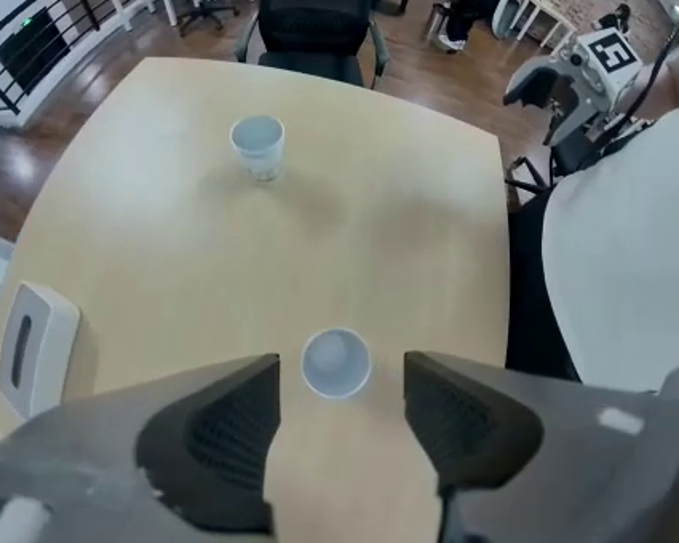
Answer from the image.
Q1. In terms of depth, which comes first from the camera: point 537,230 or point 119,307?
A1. Point 119,307

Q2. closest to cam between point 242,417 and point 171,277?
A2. Point 242,417

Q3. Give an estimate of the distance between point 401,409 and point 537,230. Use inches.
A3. Roughly 14.6 inches

